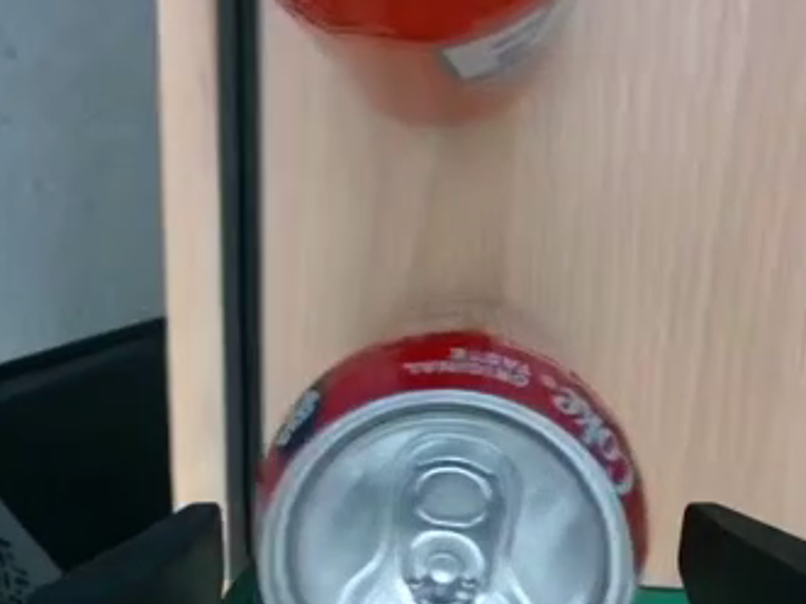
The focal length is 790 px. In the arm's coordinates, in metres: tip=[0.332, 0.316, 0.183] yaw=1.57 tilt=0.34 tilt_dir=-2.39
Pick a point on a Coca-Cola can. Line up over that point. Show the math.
Coca-Cola can: pixel (449, 563)
Where the gripper would land: (453, 539)
Gap right in the image ≈ 0.000 m
Gap up in the image ≈ -0.003 m
Image right, in the arm's axes = (cos(yaw), sin(yaw)) = (cos(1.57), sin(1.57)) = (0.001, 1.000)
Image up, in the arm's axes = (-sin(yaw), cos(yaw)) = (-1.000, 0.001)
Move = gap right * image right + gap up * image up = 0.000 * (0.001, 1.000) + (-0.003) * (-1.000, 0.001) = (0.003, 0.000) m
Goal = tip + move = (0.332, 0.316) + (0.003, 0.000) = (0.335, 0.316) m
Length of the move = sqrt(0.003^2 + 0.000^2) = 0.003 m
Lined up already (within 0.02 m)? 0.003 < 0.02, so yes
